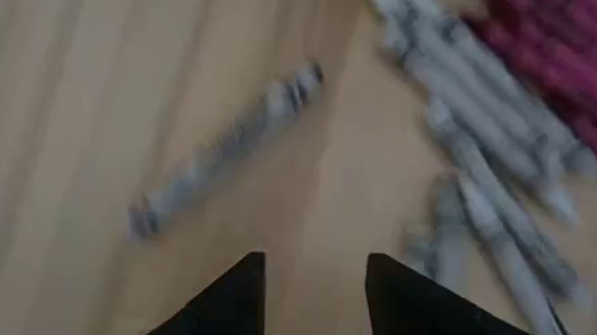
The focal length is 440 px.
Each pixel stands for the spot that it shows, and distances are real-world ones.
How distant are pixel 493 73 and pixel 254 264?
0.353 ft

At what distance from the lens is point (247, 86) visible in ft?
0.469

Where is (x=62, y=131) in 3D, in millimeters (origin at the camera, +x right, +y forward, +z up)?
(-73, 131, 11)

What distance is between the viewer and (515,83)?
0.497 feet

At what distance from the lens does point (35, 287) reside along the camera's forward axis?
0.122 m

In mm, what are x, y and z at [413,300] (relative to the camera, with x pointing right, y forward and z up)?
(21, 78, -24)

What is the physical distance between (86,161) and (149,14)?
5.2cm

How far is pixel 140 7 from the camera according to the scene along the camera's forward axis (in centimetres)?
14.2

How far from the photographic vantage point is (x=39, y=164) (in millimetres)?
128

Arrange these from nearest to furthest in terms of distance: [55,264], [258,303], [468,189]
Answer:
[258,303] → [55,264] → [468,189]

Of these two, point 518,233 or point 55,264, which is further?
point 518,233

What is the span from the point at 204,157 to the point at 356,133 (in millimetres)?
50

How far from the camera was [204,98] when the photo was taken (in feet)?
0.459

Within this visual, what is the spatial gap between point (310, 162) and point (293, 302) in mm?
45

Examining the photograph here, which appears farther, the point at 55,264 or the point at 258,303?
the point at 55,264

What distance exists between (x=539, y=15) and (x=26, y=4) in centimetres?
17.1

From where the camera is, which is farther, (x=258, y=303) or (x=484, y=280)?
(x=484, y=280)

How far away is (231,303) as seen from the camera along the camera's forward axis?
0.073 meters

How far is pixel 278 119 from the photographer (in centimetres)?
14.3

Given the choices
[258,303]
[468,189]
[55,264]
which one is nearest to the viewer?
[258,303]

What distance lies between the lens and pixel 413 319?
0.078 meters

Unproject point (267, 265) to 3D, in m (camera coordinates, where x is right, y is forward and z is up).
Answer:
(-0.010, 0.134, -0.031)
